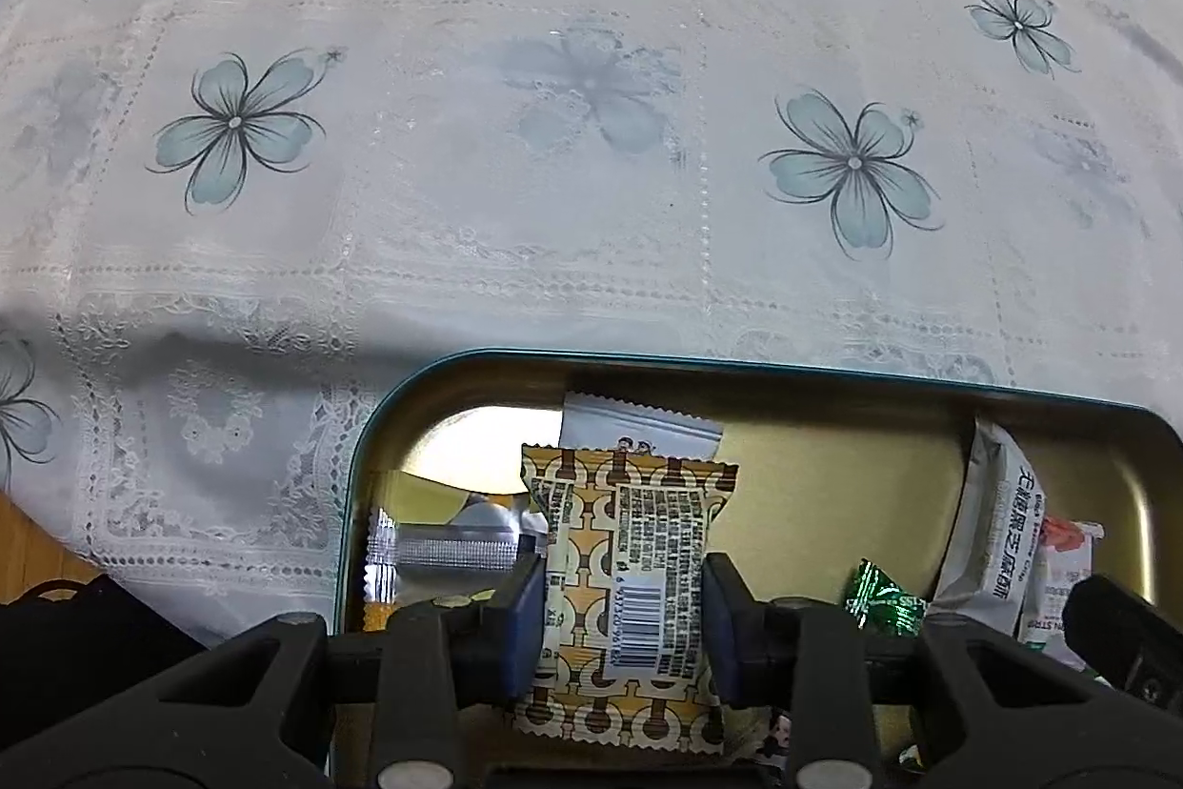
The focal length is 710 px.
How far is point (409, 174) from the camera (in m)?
0.243
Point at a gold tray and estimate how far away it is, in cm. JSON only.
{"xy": [851, 460], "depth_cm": 23.2}
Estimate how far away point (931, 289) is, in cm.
26.0
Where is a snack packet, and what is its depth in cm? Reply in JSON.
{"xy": [623, 676], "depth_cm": 14.5}
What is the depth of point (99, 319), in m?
0.216
